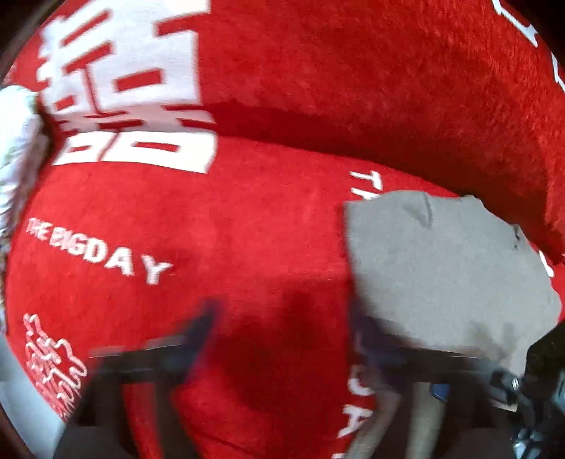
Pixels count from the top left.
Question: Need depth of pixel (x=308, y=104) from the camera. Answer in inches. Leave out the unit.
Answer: 7.1

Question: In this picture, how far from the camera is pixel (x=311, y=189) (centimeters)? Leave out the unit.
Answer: 22.9

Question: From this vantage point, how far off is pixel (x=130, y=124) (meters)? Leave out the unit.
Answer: 0.228

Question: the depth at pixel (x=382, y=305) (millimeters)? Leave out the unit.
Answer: 162

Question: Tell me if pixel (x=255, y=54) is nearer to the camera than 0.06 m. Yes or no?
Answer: No.

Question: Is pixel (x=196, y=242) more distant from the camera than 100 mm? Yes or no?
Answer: Yes.

